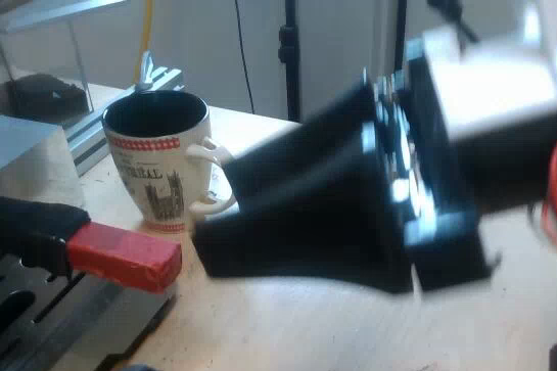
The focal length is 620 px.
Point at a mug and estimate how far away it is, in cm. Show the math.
Position in the image: (165, 152)
Edge pixels: (122, 179), (210, 139)
Span in the image = √((210 − 122)² + (179 − 139)²) = 97 px
Real span ≈ 7.6 cm
Depth = focal length × real span ÷ span in the image = 620 × 7.6 ÷ 97 = 48.6 cm
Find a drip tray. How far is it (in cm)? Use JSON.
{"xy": [66, 329], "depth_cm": 37.1}
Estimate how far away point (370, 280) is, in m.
0.24
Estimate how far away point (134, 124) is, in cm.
51.7
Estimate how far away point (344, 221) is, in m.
0.23
